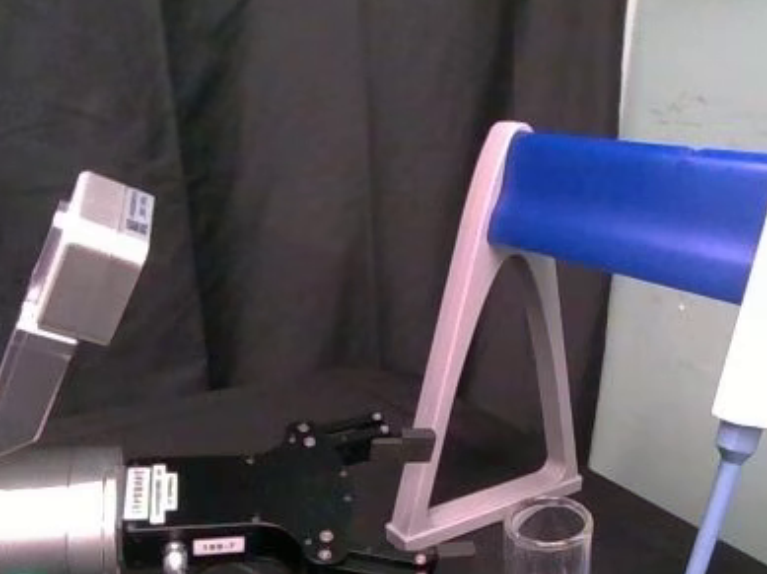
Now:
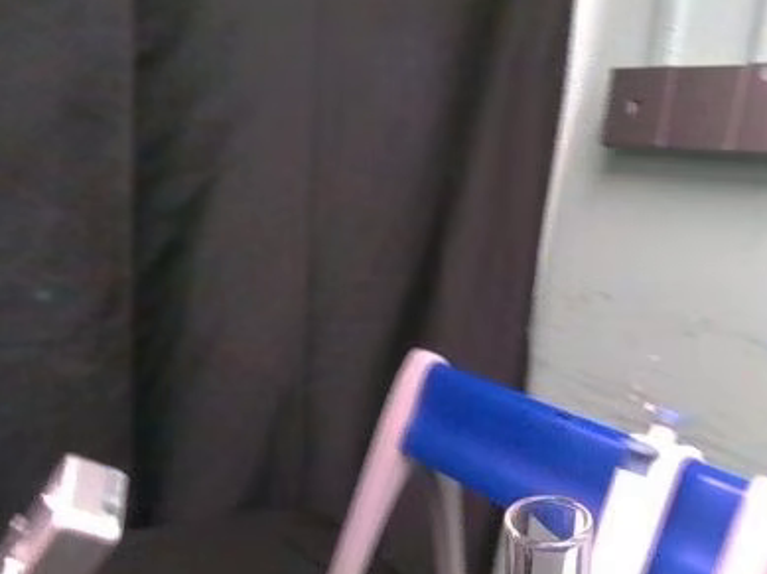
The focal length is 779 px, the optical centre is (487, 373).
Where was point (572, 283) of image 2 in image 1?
[661, 91]
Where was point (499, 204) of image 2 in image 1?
[572, 5]
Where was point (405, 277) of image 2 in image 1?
[472, 98]
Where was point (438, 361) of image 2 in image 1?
[523, 130]
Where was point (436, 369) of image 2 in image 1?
[522, 138]
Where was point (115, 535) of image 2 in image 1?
[144, 257]
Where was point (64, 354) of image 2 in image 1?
hidden
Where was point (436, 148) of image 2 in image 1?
out of view
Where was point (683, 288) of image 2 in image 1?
out of view
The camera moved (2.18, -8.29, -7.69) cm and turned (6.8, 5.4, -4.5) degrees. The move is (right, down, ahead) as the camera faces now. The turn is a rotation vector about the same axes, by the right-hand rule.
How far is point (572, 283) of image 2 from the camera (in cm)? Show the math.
In image 1: (661, 91)
Lens distortion: small
With the camera's turn undone = (661, 91) rotated by (-6.8, -5.4, 4.5) degrees = (598, 206)
Disparity in y = 206 - 283 = -77 px
Pixels from centre = 206 - 373 = -167 px
Depth = (focal length * move down - pixels from centre * move ahead) / disparity = (779 * (-8.29) - (-167) * (-7.69)) / (-77) = (-6457.91 - 1284.23) / (-77) = -7742.14 / (-77) = 100.5 cm
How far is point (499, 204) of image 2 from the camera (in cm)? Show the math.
In image 1: (572, 5)
Lens distortion: small
With the camera's turn undone = (572, 5) rotated by (-6.8, -5.4, 4.5) degrees = (520, 119)
Disparity in y = 119 - 204 = -85 px
Pixels from centre = 119 - 373 = -254 px
Depth = (focal length * move down - pixels from centre * move ahead) / disparity = (779 * (-8.29) - (-254) * (-7.69)) / (-85) = (-6457.91 - 1953.26) / (-85) = -8411.17 / (-85) = 99.0 cm
